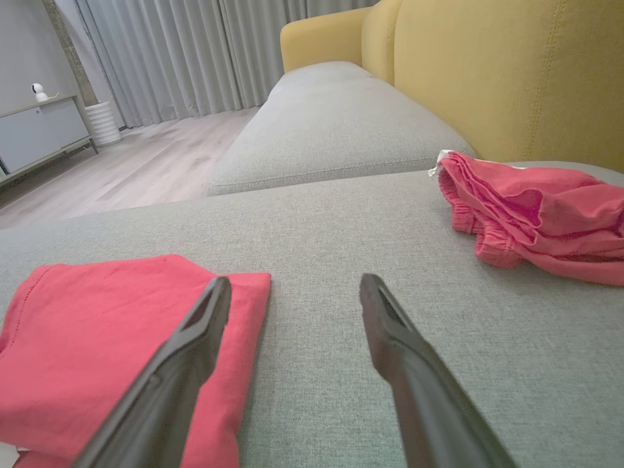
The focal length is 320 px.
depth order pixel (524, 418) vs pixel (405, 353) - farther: Pixel (524, 418)
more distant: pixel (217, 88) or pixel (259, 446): Pixel (217, 88)
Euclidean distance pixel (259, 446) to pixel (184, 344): 12 cm
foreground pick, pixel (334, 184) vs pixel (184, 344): Pixel (184, 344)
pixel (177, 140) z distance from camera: 268 cm
